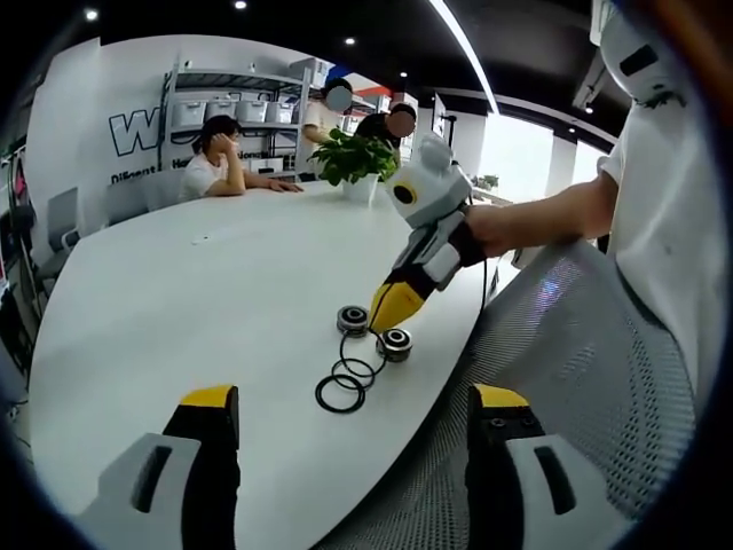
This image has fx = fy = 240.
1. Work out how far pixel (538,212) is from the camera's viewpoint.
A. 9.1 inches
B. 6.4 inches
A.
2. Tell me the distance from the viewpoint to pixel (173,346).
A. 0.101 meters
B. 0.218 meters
B.
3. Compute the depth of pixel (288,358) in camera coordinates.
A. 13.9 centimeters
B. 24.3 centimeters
B.
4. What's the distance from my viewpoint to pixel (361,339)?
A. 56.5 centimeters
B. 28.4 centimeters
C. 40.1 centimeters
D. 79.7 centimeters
B.
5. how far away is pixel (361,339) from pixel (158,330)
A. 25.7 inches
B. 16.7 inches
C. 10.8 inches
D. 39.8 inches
C.
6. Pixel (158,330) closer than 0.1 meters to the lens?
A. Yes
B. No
B.
